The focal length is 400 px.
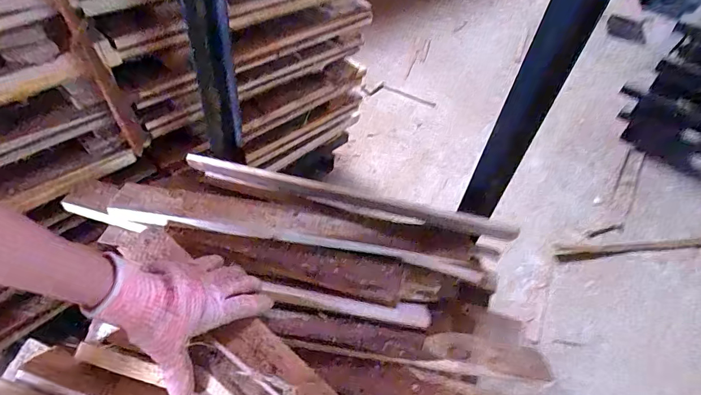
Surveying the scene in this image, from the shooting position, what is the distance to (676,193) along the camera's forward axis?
1.242m

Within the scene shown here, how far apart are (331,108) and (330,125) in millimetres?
40

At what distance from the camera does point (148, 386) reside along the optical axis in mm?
452

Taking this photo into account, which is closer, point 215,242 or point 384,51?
point 215,242

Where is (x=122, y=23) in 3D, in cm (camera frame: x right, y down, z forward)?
(-29.7, -22.7, 52.7)

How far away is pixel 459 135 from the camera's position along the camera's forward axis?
1.336 meters

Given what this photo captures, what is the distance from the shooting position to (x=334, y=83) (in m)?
0.899

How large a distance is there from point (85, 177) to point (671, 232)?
1.389 metres

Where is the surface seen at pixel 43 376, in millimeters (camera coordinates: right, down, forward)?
(-345, 201, 454)

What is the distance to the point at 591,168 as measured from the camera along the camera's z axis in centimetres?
128.4

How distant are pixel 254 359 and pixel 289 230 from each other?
0.568 ft

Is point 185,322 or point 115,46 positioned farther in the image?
point 115,46

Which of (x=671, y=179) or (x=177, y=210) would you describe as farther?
(x=671, y=179)

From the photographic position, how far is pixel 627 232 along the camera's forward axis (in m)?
1.114

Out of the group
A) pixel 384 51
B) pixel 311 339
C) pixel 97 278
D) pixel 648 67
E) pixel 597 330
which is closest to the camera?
pixel 97 278

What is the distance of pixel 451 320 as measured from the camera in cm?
55.4

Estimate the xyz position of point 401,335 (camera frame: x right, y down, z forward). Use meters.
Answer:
(0.063, 0.173, 0.507)

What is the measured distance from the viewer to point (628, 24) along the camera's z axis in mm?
2131

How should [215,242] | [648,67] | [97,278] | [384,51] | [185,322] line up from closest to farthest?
[97,278], [185,322], [215,242], [648,67], [384,51]

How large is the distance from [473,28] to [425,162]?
1.025 metres

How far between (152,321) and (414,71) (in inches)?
53.80

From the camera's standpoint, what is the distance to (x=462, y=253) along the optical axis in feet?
1.878

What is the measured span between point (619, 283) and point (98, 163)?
1.153 metres
